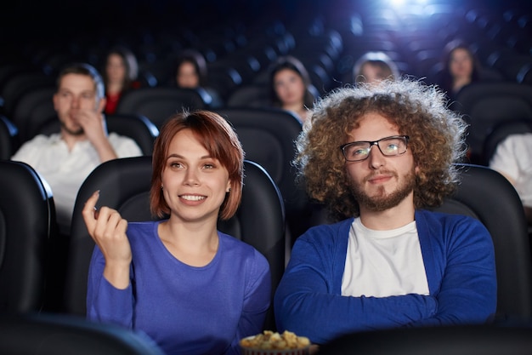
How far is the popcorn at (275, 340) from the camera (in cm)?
130.0
